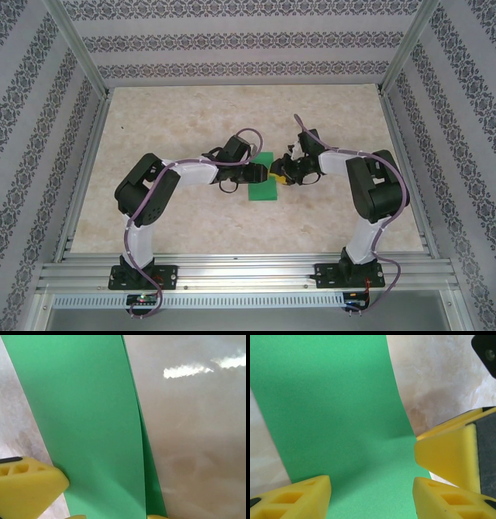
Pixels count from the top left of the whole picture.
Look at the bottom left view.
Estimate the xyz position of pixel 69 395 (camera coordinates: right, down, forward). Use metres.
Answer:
(-0.026, -0.015, 0.108)

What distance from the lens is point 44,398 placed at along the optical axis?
0.129m

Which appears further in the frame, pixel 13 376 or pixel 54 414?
pixel 13 376

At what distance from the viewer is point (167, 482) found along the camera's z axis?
0.084 m

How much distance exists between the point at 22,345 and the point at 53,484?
0.082 meters

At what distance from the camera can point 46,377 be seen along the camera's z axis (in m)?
0.118

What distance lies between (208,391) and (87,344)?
5.0 cm

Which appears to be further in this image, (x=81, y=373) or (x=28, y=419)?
(x=28, y=419)

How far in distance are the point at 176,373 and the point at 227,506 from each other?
45mm

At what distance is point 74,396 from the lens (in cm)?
10.6

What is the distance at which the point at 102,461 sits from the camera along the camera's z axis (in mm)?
107

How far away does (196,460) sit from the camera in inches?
2.83

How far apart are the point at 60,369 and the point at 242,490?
89 mm

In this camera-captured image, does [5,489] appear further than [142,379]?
Yes

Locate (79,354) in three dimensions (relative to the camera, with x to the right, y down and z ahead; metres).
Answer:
(-0.018, -0.030, 0.093)

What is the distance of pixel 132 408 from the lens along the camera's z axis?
82mm

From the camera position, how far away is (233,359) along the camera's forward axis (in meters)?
0.055
